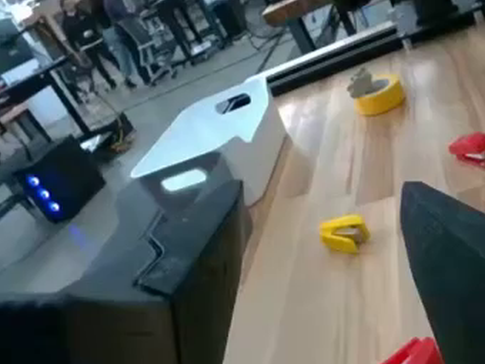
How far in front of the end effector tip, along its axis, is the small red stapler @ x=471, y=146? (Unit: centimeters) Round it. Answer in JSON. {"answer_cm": 28}
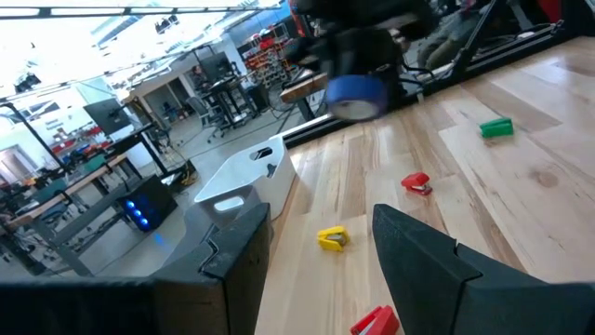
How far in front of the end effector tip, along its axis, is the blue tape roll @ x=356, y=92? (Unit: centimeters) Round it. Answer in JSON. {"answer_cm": 22}
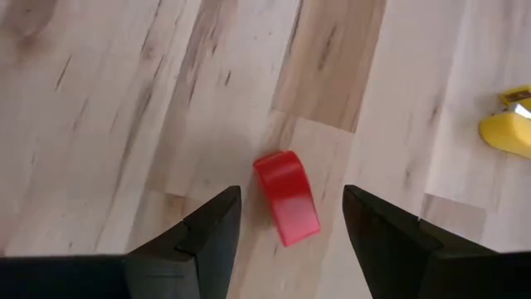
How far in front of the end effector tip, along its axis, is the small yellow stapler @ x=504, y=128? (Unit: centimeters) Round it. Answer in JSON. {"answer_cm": 3}
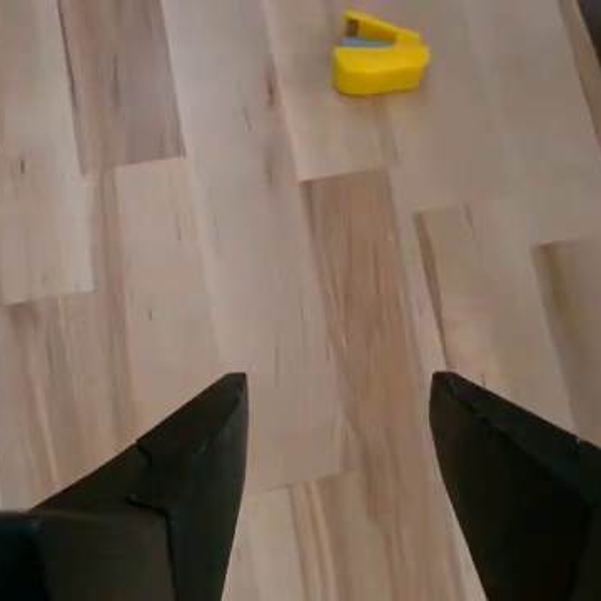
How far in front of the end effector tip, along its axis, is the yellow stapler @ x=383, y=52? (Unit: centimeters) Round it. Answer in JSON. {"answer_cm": 14}
